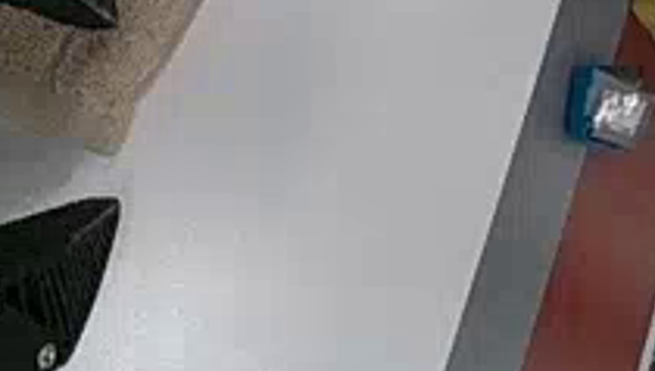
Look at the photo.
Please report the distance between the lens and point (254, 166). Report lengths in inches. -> In camera coordinates, point (254, 166) has a depth of 10 in.
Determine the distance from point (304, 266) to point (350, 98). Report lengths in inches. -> The distance separating point (304, 266) and point (350, 98) is roughly 3 in.
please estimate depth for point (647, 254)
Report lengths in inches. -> Point (647, 254) appears at a camera distance of 98 in.
